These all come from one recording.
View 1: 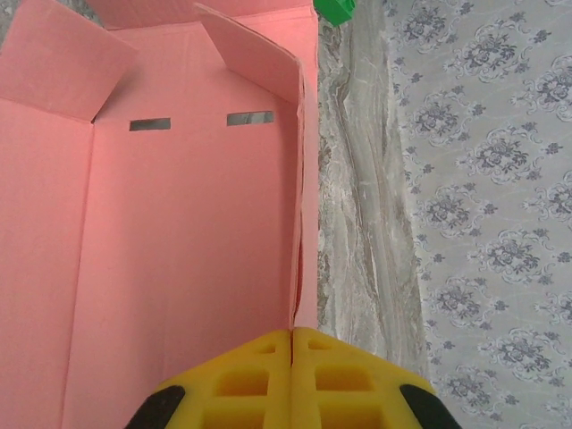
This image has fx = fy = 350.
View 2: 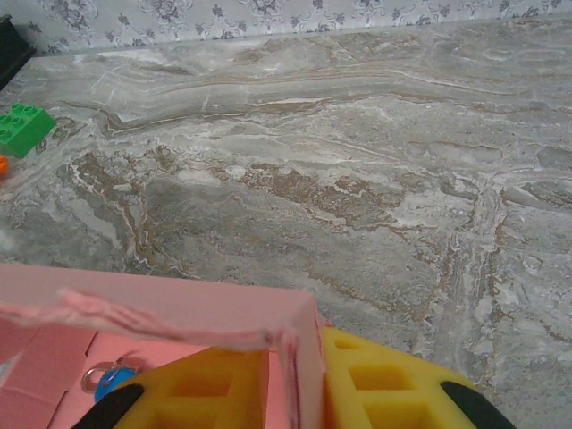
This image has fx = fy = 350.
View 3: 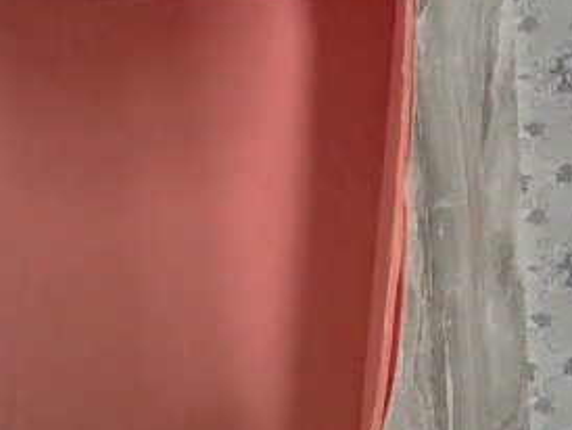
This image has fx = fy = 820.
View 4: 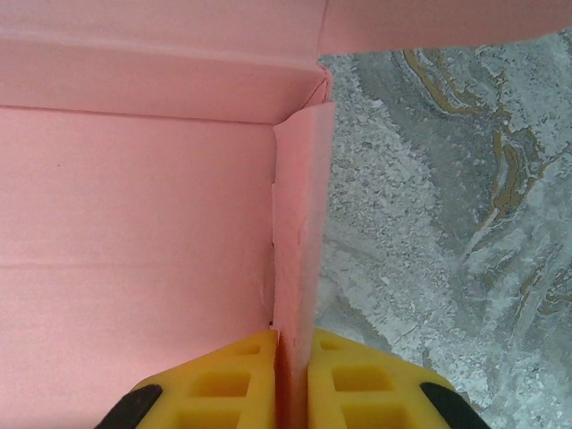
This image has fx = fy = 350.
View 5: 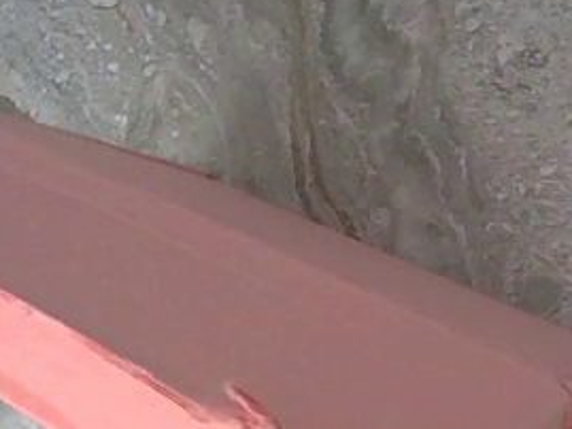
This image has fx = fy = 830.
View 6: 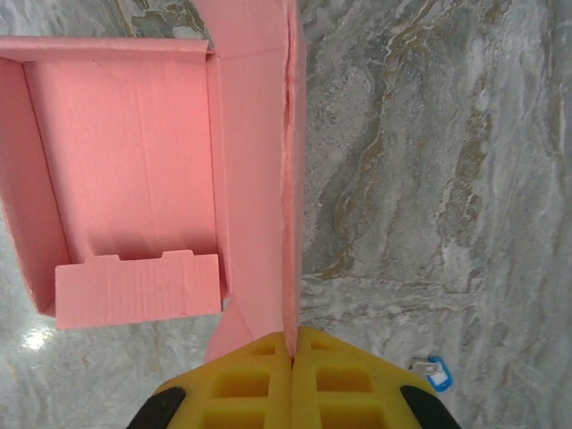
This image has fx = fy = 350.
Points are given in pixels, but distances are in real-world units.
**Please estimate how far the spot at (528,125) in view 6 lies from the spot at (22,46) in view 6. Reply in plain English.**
A string stretched from the spot at (528,125) in view 6 to the spot at (22,46) in view 6 would measure 36.6 cm.

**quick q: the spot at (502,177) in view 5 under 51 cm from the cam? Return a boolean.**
true

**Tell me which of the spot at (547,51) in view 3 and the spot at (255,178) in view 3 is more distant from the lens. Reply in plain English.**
Of the spot at (547,51) in view 3 and the spot at (255,178) in view 3, the more distant from the viewpoint is the spot at (547,51) in view 3.

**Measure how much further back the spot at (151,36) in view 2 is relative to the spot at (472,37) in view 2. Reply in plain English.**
With the spot at (472,37) in view 2 set to zero depth, the spot at (151,36) in view 2 sits at 8.3 cm.

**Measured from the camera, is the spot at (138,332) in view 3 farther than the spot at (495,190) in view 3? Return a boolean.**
false

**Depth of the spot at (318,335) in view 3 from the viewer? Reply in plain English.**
From where the picture was taken, the spot at (318,335) in view 3 is about 12.5 cm away.

